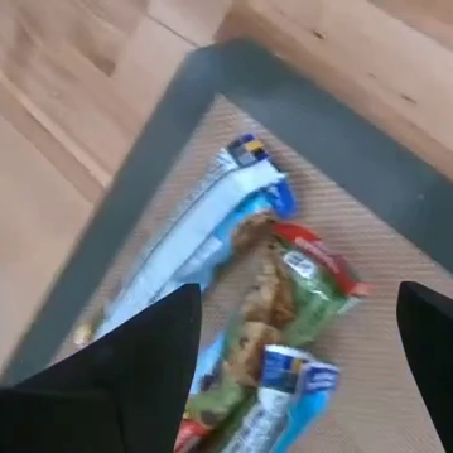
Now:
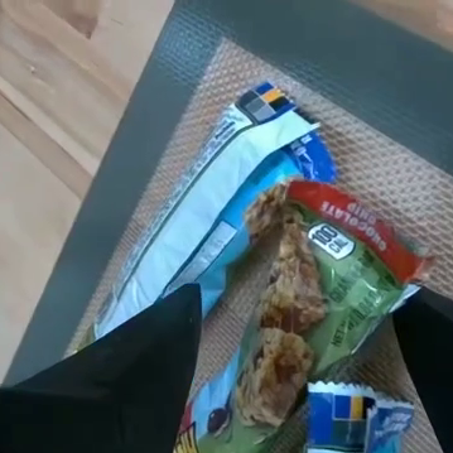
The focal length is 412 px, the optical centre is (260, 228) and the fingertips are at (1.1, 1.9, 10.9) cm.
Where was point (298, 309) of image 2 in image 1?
[275, 310]
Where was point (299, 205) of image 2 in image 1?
[278, 236]
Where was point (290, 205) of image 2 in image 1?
[271, 235]
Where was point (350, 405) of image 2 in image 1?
[292, 362]
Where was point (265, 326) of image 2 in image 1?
[250, 320]
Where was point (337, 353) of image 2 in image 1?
[301, 340]
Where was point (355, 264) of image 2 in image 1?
[315, 281]
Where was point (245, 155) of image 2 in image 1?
[232, 190]
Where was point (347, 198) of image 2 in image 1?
[314, 237]
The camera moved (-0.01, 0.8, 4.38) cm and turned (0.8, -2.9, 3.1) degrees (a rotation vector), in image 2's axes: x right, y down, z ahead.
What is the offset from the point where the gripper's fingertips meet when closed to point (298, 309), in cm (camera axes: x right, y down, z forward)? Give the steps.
In image 1: (275, 310)
Lens distortion: small
Without the rotation = (275, 310) rotated by (-0.8, 2.9, -3.1) degrees = (301, 315)
Shift in y = 315 - 309 = 6 px, too small to triangulate
Depth ≈ 9.1 cm
Right of the camera = (x - centre x) · depth / focal length = (298 - 260) · 9.1 / 412 = 0.8 cm
Down from the camera = (y - centre y) · depth / focal length = (309 - 228) · 9.1 / 412 = 1.8 cm
From the fingertips = (right, down, depth) - fingertips = (0.8, 1.8, 9.1) - (1.1, 1.9, 10.9) = (-0.3, -0.1, -1.8) cm
Is that point where the fingertips would close? yes
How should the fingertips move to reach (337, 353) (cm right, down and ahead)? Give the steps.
In image 1: (301, 340)
Lens distortion: small
Without the rotation = (301, 340) rotated by (-0.8, 2.9, -3.1) degrees = (329, 344)
Shift in y = 344 - 353 = -9 px, too small to triangulate
Depth ≈ 8.9 cm
Right of the camera = (x - centre x) · depth / focal length = (337 - 260) · 8.9 / 412 = 1.7 cm
Down from the camera = (y - centre y) · depth / focal length = (353 - 228) · 8.9 / 412 = 2.7 cm
From the fingertips = (right, down, depth) - fingertips = (1.7, 2.7, 8.9) - (1.1, 1.9, 10.9) = (0.6, 0.8, -2.0) cm
Is that point where the fingertips would close? yes
